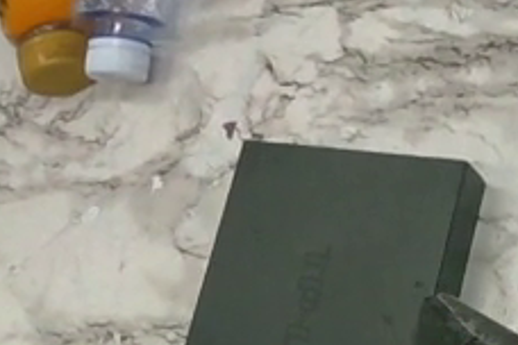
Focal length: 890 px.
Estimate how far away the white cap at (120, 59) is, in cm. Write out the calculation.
True size ≈ 3.0 cm
Edge pixels: (88, 57), (149, 61)
Apparent size = √((149 - 88)² + (61 - 57)²) = 61 px
Depth = focal length × true size / apparent size = 890 × 3.0 / 61 = 43.8 cm
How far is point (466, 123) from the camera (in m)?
0.356
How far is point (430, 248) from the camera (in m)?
0.322
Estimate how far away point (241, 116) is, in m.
0.421
